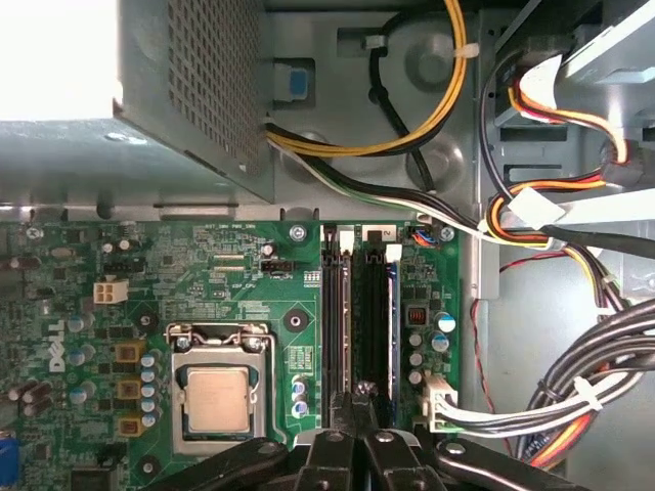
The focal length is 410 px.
How far is pixel (351, 140) from me, looking through this camera? I need it in centimeters. Answer in a sentence. Answer: Seen from the camera, pixel (351, 140) lies at a depth of 20.8 cm.
Say which is nearer to the lens: pixel (578, 256) or the green motherboard at (93, 257). Answer in a sentence. Answer: Depth-wise, of pixel (578, 256) and the green motherboard at (93, 257), the nearer is pixel (578, 256).
Find the depth of the processor socket at (217, 393). I need it in centimeters. Answer in a sentence. Answer: The processor socket at (217, 393) lies at roughly 19.6 cm from the camera.
Find the depth of pixel (431, 457). I need it in centimeters. Answer in a sentence. Answer: The camera sees pixel (431, 457) at a depth of 10.0 cm.
Which object has the greater depth, pixel (500, 292) or pixel (597, 78)? Answer in a sentence. Answer: Of pixel (500, 292) and pixel (597, 78), the one with the larger depth is pixel (500, 292).
Tell me the distance from the viewpoint to pixel (217, 177). I need it in centimeters. Answer in a sentence. Answer: The camera is separated from pixel (217, 177) by 11.9 cm.
Tell me the distance between the green motherboard at (93, 257) and pixel (151, 426). I need it in centimeters. Answer in a sentence. Answer: The distance of the green motherboard at (93, 257) from pixel (151, 426) is about 8.9 cm.
how far between pixel (217, 177) and the processor socket at (217, 393)
I need it in centimeters. Answer in a sentence. Answer: distance from pixel (217, 177) to the processor socket at (217, 393) is roughly 12.1 cm
